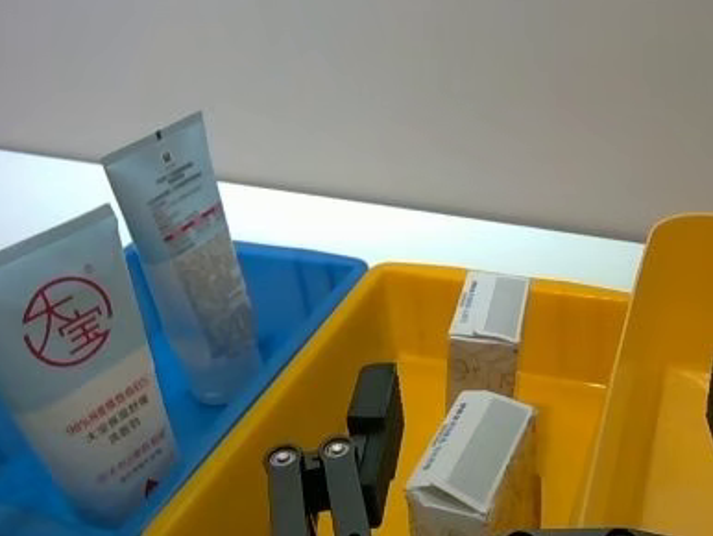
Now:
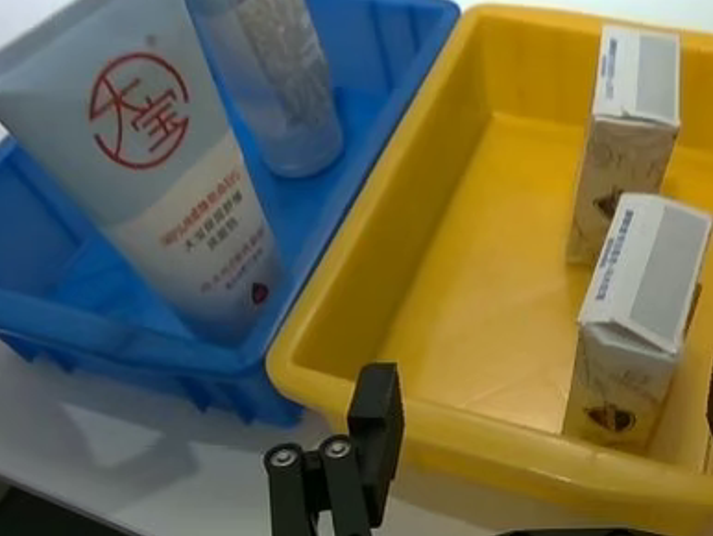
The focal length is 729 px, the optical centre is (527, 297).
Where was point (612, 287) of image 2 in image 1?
[438, 459]
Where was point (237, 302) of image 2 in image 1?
[129, 496]
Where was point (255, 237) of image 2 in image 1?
[156, 438]
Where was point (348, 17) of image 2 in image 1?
[277, 275]
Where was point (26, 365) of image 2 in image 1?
out of view
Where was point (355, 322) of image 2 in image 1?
[238, 518]
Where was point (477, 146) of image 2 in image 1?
hidden
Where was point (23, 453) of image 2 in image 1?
out of view
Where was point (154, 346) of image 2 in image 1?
[42, 529]
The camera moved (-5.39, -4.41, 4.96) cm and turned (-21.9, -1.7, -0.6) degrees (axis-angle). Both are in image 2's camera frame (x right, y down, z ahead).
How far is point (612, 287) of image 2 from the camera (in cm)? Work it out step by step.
Match in image 1: (438, 459)
Lens distortion: small
With the camera's turn undone = (438, 459) rotated by (21.9, 1.7, 0.6) degrees = (461, 176)
Parallax in x = 461 − 612 = -151 px
Pixels from centre = 461 − 527 = -66 px
Depth = (focal length × move right − pixels from centre × move ahead) ÷ parallax = (729 × (-5.39) − (-66) × 4.96) ÷ (-151) = (-3929.31 − (-327.36)) ÷ (-151) = -3601.95 ÷ (-151) = 23.9 cm
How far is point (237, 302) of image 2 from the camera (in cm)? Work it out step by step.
Match in image 1: (129, 496)
Lens distortion: small
With the camera's turn undone = (129, 496) rotated by (21.9, 1.7, 0.6) degrees = (167, 208)
Parallax in y = 208 − 302 = -94 px
Pixels from centre = 208 − 297 = -89 px
Depth = (focal length × move down − pixels from centre × move ahead) ÷ parallax = (729 × (-4.41) − (-89) × 4.96) ÷ (-94) = (-3214.89 − (-441.44)) ÷ (-94) = -2773.45 ÷ (-94) = 29.5 cm
